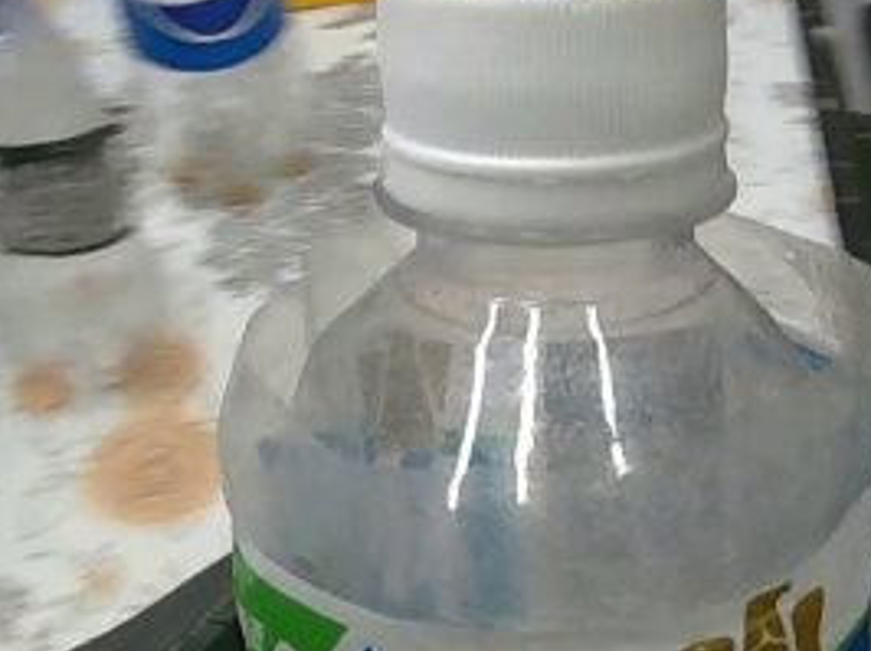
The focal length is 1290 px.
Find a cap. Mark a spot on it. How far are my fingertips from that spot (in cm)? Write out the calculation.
Where the fingertips would meet: at (587, 563), depth: about 14.9 cm
Cap: at (555, 70), depth: about 9.9 cm
Ahead = object depth - fingertip depth = 9.9 - 14.9 = -5.0 cm
Right of the fingertips: about -0.2 cm
Down from the fingertips: about -4.4 cm
Straight-line distance = sqrt(ahead^2 + right^2 + down^2) = sqrt((-5.0)^2 + (-0.2)^2 + (-4.4)^2) = 6.7 cm
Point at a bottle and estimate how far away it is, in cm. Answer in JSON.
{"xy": [555, 626], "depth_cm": 9.9}
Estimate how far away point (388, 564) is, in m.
0.100
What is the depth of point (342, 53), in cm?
54.8
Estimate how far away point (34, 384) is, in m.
0.435
